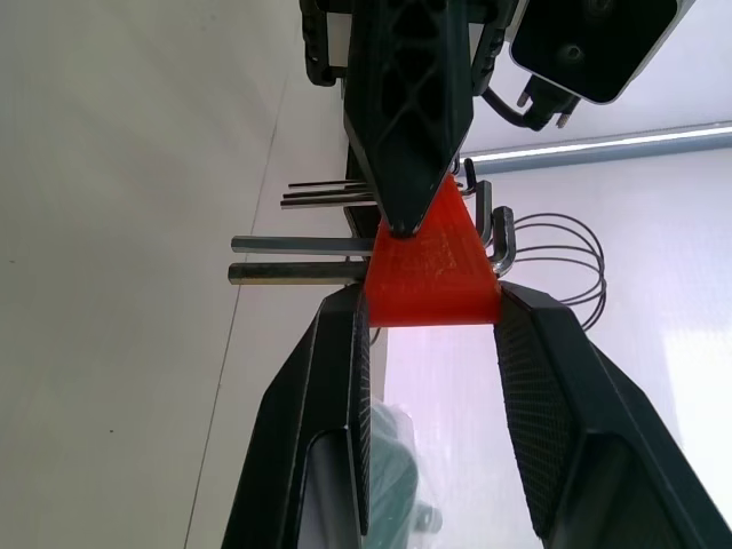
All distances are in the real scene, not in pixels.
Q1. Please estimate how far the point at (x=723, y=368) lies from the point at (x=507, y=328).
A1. about 707 mm

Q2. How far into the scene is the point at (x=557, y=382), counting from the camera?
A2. about 65 mm

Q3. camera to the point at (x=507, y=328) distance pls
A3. about 89 mm

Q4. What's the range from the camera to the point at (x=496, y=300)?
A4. about 94 mm

